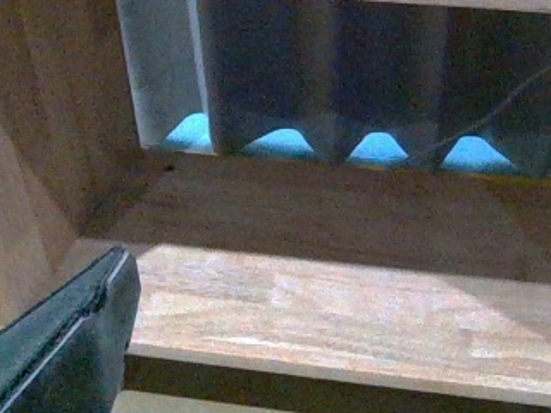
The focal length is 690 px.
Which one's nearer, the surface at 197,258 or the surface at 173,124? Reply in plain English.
The surface at 197,258 is in front.
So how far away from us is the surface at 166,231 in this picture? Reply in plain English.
Estimated at 28.9 in.
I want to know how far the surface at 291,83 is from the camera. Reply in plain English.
Somewhere near 33.5 in.
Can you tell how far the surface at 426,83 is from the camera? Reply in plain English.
Its depth is about 31.2 in.
